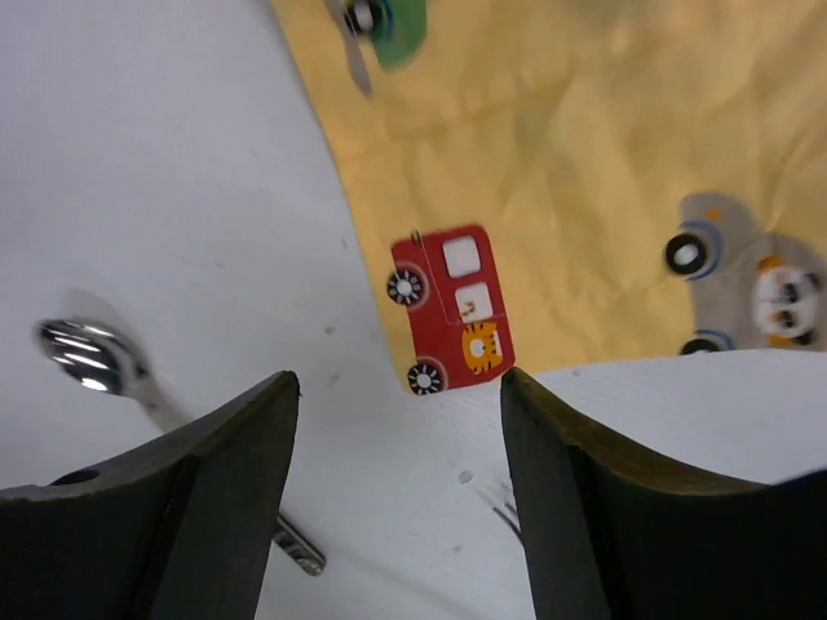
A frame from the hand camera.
the shiny metal spoon seen at (93, 354) observed depth ... 291 millimeters
L/R offset to the shiny metal spoon seen at (93, 354) ... left by 180 millimeters
